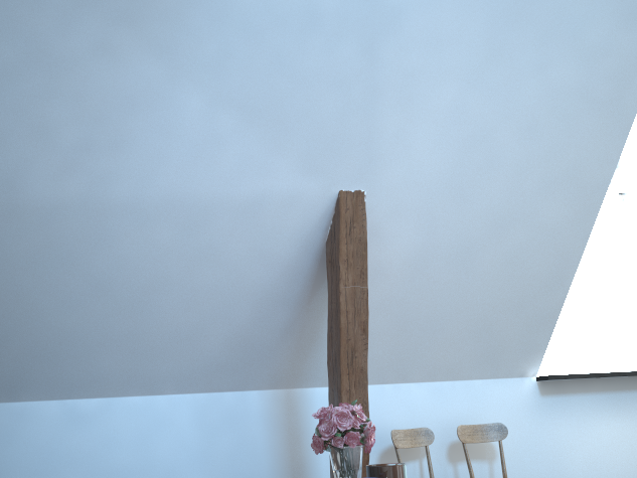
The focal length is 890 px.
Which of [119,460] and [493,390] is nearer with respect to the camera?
[119,460]

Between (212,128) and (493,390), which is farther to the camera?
(493,390)

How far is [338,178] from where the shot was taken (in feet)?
14.3

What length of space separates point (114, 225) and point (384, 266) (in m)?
1.46

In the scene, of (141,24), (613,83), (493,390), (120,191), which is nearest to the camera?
(141,24)

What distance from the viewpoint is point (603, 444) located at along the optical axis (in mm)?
5630

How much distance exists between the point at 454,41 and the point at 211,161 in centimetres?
126

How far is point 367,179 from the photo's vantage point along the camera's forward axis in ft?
14.5

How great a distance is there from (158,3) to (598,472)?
3881 mm

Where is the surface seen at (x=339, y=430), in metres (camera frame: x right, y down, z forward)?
(0.07, 0.67, 3.13)

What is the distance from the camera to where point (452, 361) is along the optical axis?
5.23 metres

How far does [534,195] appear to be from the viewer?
190 inches

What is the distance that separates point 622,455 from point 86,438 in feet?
10.9

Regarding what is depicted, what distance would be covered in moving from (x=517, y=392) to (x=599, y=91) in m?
1.88

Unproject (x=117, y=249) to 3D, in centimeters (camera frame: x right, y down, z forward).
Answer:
(-94, 5, 412)

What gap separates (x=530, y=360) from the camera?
17.9ft

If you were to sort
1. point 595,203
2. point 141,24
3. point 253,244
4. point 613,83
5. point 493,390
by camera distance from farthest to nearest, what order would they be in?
point 493,390 > point 595,203 > point 613,83 > point 253,244 > point 141,24

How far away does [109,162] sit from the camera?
3.89 m

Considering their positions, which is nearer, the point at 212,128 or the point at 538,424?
the point at 212,128

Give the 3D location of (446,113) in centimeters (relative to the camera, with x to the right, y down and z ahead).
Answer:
(62, -61, 439)

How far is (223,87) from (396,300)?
5.29 ft

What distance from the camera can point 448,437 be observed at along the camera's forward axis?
522 cm

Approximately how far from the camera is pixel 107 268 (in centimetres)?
415
